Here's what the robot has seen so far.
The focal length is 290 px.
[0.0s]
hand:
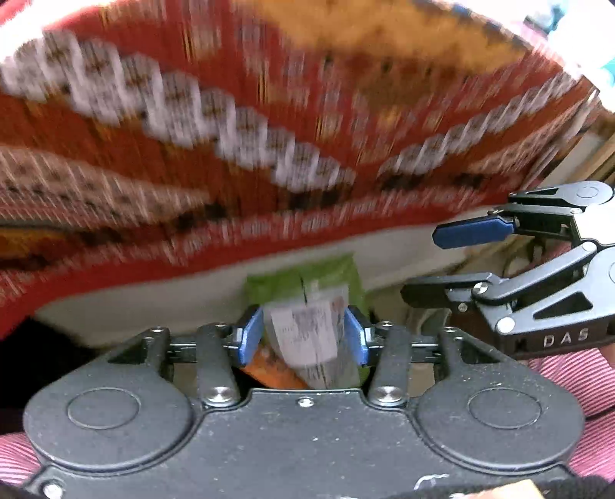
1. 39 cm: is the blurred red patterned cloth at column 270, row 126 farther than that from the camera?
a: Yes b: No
b
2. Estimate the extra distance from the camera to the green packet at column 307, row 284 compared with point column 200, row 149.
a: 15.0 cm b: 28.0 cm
b
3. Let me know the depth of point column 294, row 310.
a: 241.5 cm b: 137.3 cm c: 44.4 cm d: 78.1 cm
c
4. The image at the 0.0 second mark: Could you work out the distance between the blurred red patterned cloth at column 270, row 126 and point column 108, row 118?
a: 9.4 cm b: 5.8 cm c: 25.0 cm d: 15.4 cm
a
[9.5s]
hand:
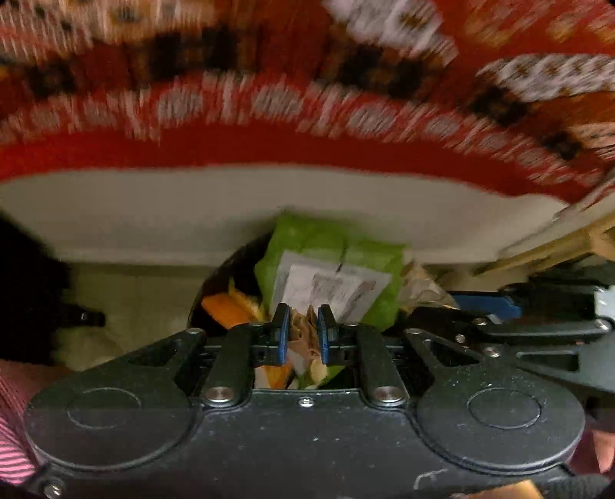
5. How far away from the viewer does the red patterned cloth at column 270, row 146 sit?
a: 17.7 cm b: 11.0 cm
a
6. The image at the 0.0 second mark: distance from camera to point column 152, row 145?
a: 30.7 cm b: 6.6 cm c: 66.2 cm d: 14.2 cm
d
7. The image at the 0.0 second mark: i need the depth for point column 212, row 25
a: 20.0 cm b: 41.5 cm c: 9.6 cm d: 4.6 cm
c
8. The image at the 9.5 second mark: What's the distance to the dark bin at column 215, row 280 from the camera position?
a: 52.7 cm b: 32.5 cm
b
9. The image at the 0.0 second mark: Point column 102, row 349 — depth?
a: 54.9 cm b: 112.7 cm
a
